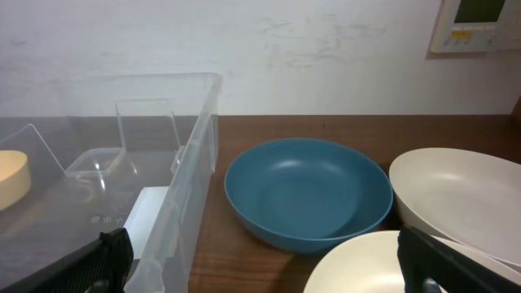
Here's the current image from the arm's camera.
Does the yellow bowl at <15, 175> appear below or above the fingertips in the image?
Above.
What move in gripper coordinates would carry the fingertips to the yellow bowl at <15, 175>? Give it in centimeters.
Left by 33.1 cm / down by 11.3 cm / forward by 23.2 cm.
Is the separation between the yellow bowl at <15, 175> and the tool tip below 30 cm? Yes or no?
No.
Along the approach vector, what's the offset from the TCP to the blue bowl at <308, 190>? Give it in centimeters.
Roughly 24.5 cm.
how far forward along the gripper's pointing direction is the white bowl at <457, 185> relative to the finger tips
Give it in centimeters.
Roughly 24.9 cm.
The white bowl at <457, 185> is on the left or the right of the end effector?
Right.
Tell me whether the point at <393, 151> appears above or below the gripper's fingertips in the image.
Above.
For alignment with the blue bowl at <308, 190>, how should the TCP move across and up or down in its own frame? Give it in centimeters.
Right by 7.0 cm / down by 14.3 cm.
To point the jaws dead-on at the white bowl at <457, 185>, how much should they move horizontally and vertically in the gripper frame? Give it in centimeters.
Right by 28.5 cm / down by 13.8 cm.
